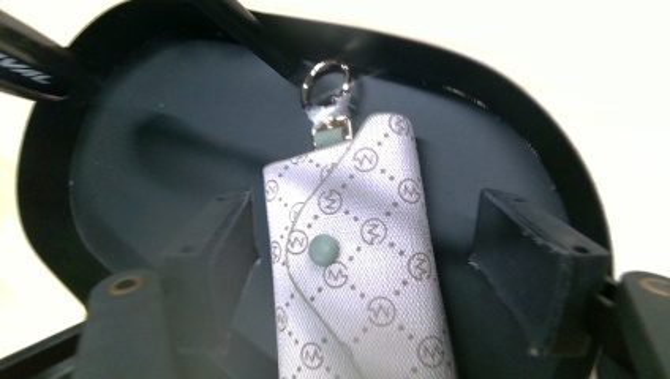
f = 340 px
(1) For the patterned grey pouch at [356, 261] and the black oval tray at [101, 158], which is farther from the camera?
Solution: the black oval tray
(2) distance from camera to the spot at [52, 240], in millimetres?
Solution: 193 mm
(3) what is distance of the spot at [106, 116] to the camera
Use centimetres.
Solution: 22.5 cm
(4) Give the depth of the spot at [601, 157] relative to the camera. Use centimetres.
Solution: 11.4 cm
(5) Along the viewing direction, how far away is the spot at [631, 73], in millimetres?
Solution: 115 mm
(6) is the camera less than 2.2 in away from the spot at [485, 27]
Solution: nope
